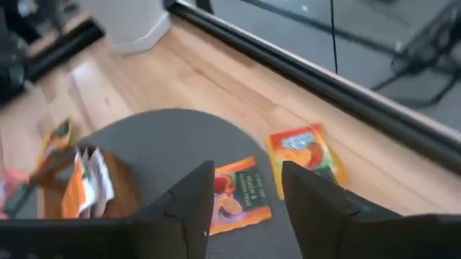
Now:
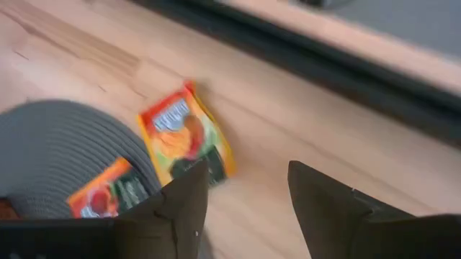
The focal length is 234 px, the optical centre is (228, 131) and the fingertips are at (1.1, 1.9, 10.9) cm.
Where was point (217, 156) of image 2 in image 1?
[330, 172]
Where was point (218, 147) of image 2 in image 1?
[331, 167]
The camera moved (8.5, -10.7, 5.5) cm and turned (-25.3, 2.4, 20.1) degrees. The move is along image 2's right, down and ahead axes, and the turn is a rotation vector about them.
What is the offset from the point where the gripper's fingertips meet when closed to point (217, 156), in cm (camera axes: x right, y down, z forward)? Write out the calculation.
In image 1: (330, 172)
Lens distortion: small
With the camera's turn undone = (330, 172) rotated by (25.3, -2.4, -20.1) degrees = (313, 31)
Shift in y = 31 − 156 = -125 px
Pixels from centre = 31 − 131 = -100 px
Depth = (focal length × move down − pixels from centre × move ahead) ÷ shift = (234 × (-10.7) − (-100) × 5.5) ÷ (-125) = (-2503.8 − (-550)) ÷ (-125) = -1953.8 ÷ (-125) = 15.6 cm
Right of the camera = (x − centre x) × depth ÷ focal length = (217 − 228) × 15.6 ÷ 234 = -0.7 cm
Down from the camera = (y − centre y) × depth ÷ focal length = (156 − 131) × 15.6 ÷ 234 = 1.7 cm
From the fingertips = (right, down, depth) − fingertips = (-0.7, 1.7, 15.6) − (1.1, 1.9, 10.9) = (-1.8, -0.2, 4.7) cm
Would closing now pinch that exact spot? no
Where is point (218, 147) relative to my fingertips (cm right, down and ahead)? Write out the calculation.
In image 1: (331, 167)
Lens distortion: small
With the camera's turn undone = (331, 167) rotated by (25.3, -2.4, -20.1) degrees = (313, 25)
Shift in y = 25 − 147 = -122 px
Pixels from centre = 25 − 131 = -106 px
Depth = (focal length × move down − pixels from centre × move ahead) ÷ shift = (234 × (-10.7) − (-106) × 5.5) ÷ (-122) = (-2503.8 − (-583)) ÷ (-122) = -1920.8 ÷ (-122) = 15.7 cm
Right of the camera = (x − centre x) × depth ÷ focal length = (218 − 228) × 15.7 ÷ 234 = -0.7 cm
Down from the camera = (y − centre y) × depth ÷ focal length = (147 − 131) × 15.7 ÷ 234 = 1.1 cm
From the fingertips = (right, down, depth) − fingertips = (-0.7, 1.1, 15.7) − (1.1, 1.9, 10.9) = (-1.8, -0.8, 4.8) cm
Would closing now pinch that exact spot? no
